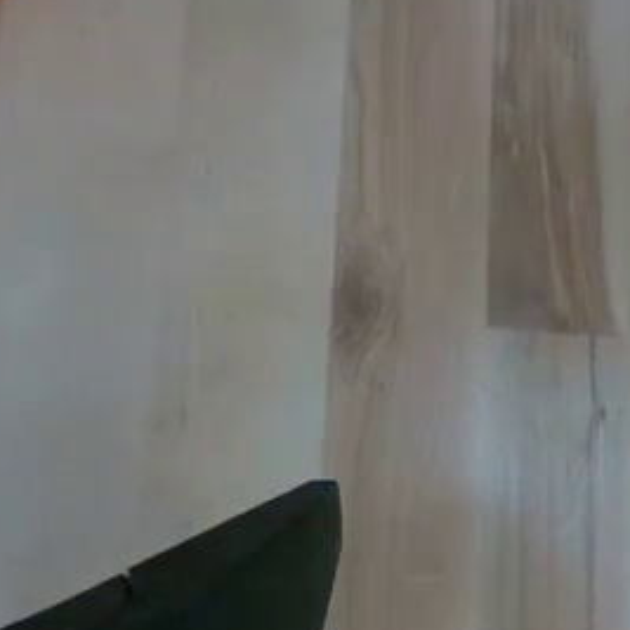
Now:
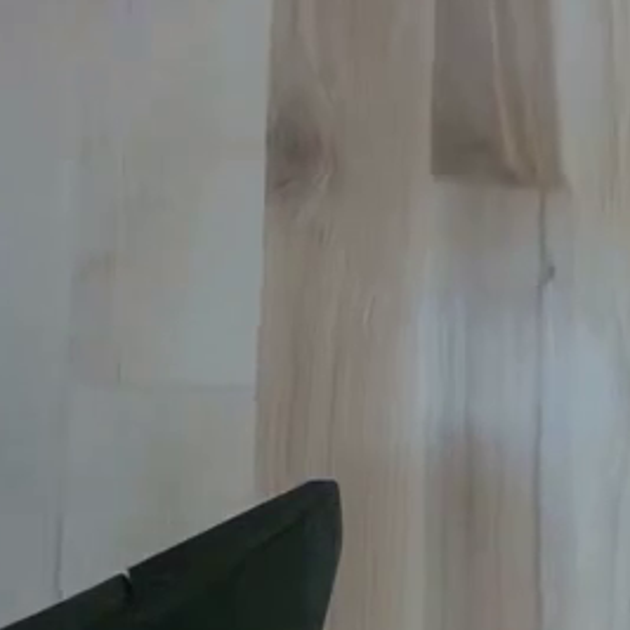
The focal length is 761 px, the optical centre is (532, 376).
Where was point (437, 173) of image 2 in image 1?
[492, 323]
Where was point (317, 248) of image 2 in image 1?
[377, 398]
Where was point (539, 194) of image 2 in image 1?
[588, 340]
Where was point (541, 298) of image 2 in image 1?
[591, 441]
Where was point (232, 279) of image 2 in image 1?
[297, 430]
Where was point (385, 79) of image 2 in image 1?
[444, 235]
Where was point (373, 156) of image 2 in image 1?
[432, 308]
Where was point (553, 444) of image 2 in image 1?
[604, 587]
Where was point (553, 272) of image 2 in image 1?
[603, 415]
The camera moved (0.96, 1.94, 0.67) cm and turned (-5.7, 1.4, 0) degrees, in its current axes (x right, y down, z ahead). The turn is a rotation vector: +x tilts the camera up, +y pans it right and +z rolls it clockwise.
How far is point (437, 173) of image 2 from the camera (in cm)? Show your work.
In image 1: (492, 323)
Lens distortion: small
With the camera's turn undone = (492, 323) rotated by (5.7, -1.4, 0) degrees = (473, 246)
Shift in y = 246 - 173 = 73 px
Pixels from centre = 246 - 376 = -130 px
Depth = (focal length * move down - pixels from centre * move ahead) / shift = (761 * 1.94 - (-130) * 0.67) / 73 = (1476.34 - (-87.1)) / 73 = 1563.44 / 73 = 21.4 cm
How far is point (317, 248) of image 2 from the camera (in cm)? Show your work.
In image 1: (377, 398)
Lens distortion: small
With the camera's turn undone = (377, 398) rotated by (5.7, -1.4, 0) degrees = (357, 322)
Shift in y = 322 - 248 = 74 px
Pixels from centre = 322 - 376 = -54 px
Depth = (focal length * move down - pixels from centre * move ahead) / shift = (761 * 1.94 - (-54) * 0.67) / 74 = (1476.34 - (-36.18)) / 74 = 1512.52 / 74 = 20.4 cm
